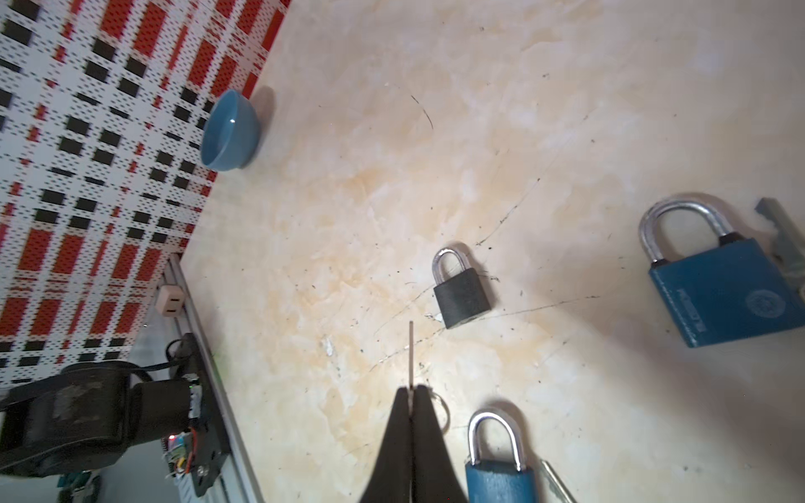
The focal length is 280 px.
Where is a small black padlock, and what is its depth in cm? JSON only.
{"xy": [461, 289], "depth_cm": 18.6}
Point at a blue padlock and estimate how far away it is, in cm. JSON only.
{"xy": [718, 296], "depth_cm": 11.7}
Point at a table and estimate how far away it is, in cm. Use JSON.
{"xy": [479, 109], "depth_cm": 21.8}
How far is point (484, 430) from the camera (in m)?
0.172
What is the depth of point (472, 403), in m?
0.179
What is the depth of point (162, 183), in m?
0.509
